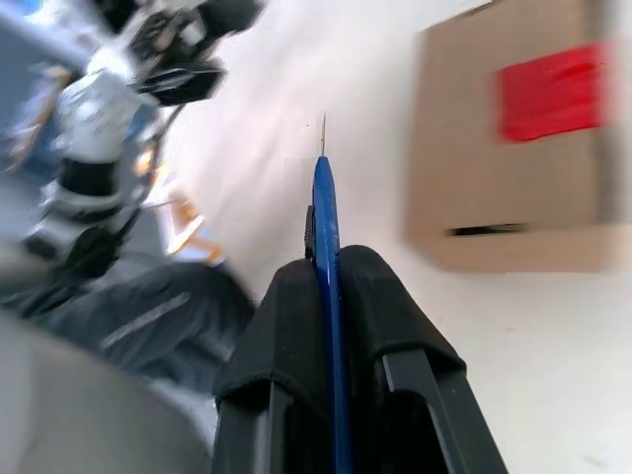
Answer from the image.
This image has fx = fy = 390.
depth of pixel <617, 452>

Approximately 0.182 meters.

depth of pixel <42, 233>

Approximately 0.367 meters.

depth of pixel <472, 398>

Approximately 0.057 meters.

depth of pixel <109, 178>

Approximately 0.354 meters.

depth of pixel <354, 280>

Approximately 0.073 meters.

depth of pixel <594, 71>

Approximately 0.183 meters.

